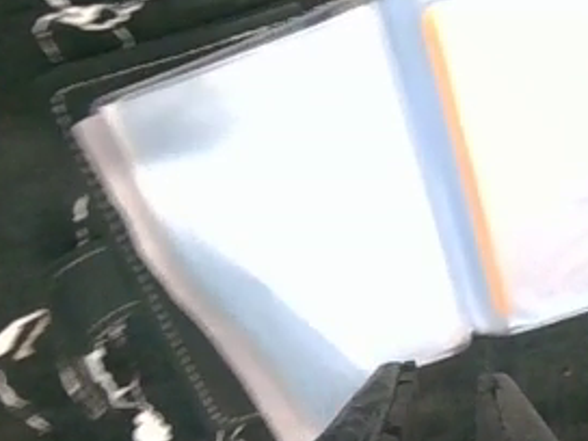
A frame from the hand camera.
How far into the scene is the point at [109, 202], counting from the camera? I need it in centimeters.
about 22.3 cm
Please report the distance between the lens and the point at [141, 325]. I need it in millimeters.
about 241 mm
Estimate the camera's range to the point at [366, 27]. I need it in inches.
about 8.0 in
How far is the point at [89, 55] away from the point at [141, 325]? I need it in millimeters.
about 69 mm
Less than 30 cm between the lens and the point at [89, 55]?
yes
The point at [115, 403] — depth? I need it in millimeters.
about 252 mm
